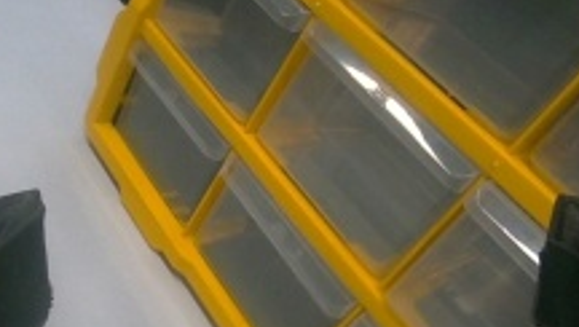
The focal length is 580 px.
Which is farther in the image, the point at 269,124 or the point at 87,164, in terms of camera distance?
the point at 87,164

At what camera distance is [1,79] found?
1.523 ft

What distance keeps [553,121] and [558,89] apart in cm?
1.3

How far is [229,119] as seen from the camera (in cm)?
35.7

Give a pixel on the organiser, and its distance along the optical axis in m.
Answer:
(414, 138), 0.273 m

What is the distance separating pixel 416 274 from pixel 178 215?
0.184m

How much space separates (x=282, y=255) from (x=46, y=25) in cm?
38.1

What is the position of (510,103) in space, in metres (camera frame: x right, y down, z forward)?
(0.093, -0.025, 0.259)

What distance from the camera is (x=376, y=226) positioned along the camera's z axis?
0.304 meters

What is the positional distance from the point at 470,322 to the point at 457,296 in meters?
0.013

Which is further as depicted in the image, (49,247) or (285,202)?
(49,247)

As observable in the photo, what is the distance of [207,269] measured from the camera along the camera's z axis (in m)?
0.388

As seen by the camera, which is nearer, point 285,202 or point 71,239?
point 285,202

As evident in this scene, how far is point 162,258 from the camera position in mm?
407

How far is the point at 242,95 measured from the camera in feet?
1.162

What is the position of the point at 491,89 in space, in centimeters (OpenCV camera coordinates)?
(8.7, -3.2, 26.4)

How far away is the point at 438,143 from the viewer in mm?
271

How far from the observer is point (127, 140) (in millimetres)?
440
